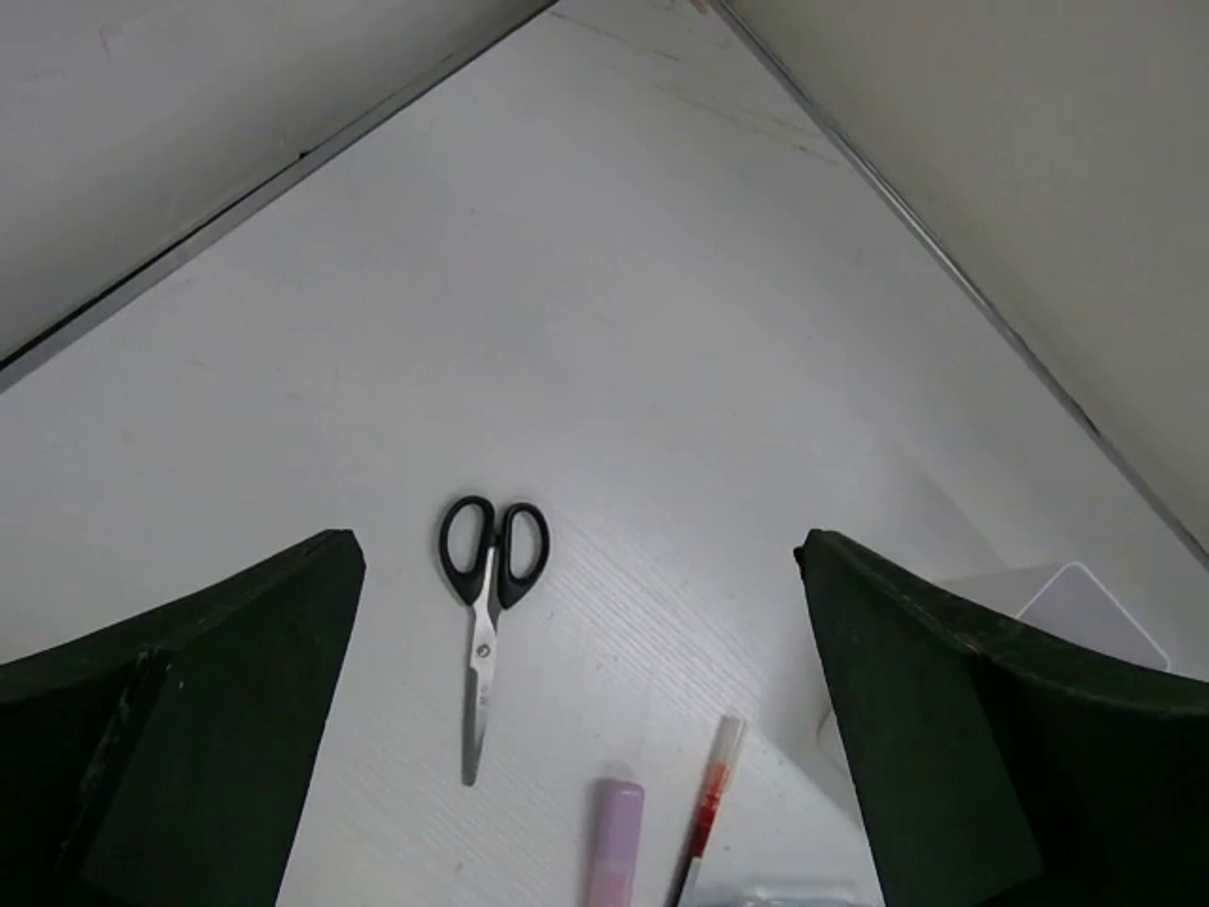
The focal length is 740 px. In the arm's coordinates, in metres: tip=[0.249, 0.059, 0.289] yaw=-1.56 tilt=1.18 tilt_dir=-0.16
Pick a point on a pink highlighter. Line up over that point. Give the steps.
Pink highlighter: pixel (618, 822)
Where the gripper would land: (402, 617)
Error right in the image ~ 0.123 m
Error up in the image ~ -0.112 m
Image right, in the arm's axes = (cos(yaw), sin(yaw)) = (cos(-1.56), sin(-1.56)) = (0.011, -1.000)
Image up, in the arm's axes = (-sin(yaw), cos(yaw)) = (1.000, 0.011)
Move = error right * image right + error up * image up = 0.123 * (0.011, -1.000) + (-0.112) * (1.000, 0.011) = (-0.111, -0.124) m
Target = tip + move = (0.249, 0.059) + (-0.111, -0.124) = (0.138, -0.065) m
Length of the move = sqrt((-0.111)**2 + (-0.124)**2) = 0.166 m
Lined up before the move (within 0.02 m)? 0.166 >= 0.02, so no
